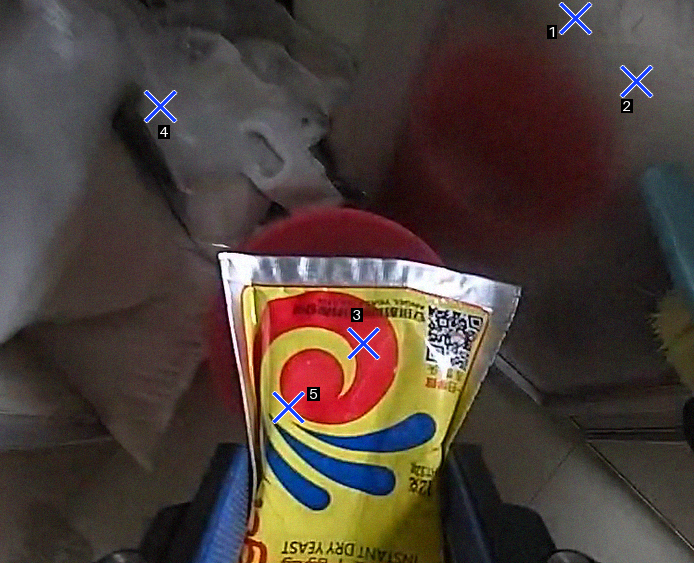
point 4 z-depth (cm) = 34
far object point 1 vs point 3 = point 1
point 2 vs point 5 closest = point 5
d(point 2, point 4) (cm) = 28
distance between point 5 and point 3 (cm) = 2
